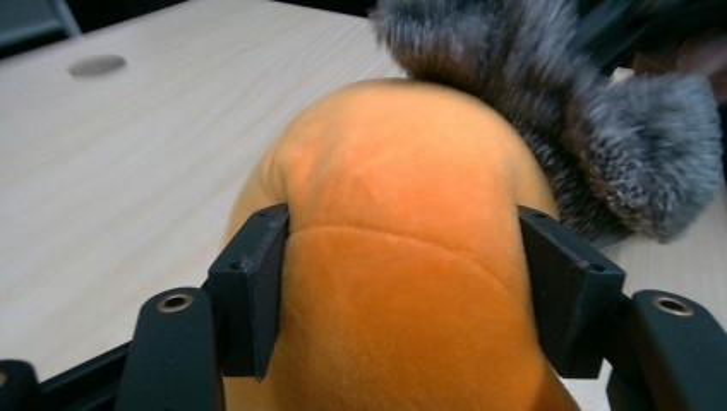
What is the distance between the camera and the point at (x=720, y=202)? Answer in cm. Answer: Approximately 23.3 cm.
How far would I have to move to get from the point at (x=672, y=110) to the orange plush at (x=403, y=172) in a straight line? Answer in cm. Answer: Somewhere around 9.3 cm.
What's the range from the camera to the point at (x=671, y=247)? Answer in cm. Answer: 20.6 cm, roughly.
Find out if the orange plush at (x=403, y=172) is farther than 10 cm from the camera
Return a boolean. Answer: false
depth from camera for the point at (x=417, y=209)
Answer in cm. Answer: About 7.7 cm from the camera.
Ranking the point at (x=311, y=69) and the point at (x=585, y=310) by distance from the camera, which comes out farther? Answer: The point at (x=311, y=69) is further away.
